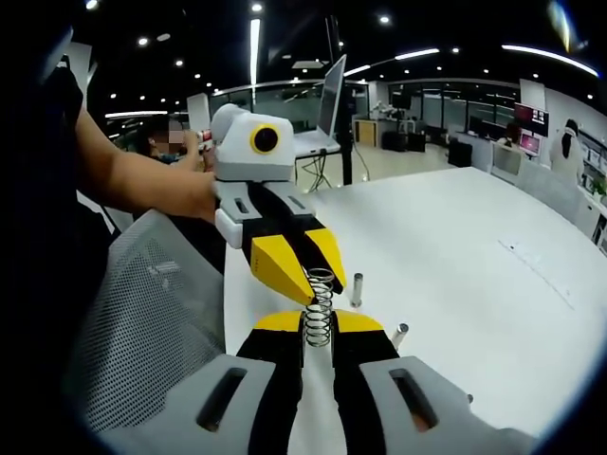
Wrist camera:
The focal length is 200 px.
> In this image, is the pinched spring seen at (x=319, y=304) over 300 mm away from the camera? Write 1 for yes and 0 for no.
0
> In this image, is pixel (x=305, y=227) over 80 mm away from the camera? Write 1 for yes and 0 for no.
1
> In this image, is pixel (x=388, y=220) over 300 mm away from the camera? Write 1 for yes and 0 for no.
1
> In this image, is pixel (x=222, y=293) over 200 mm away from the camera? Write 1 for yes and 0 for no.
1
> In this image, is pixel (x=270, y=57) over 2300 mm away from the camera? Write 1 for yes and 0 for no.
1
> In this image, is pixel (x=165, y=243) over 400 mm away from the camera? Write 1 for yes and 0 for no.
0
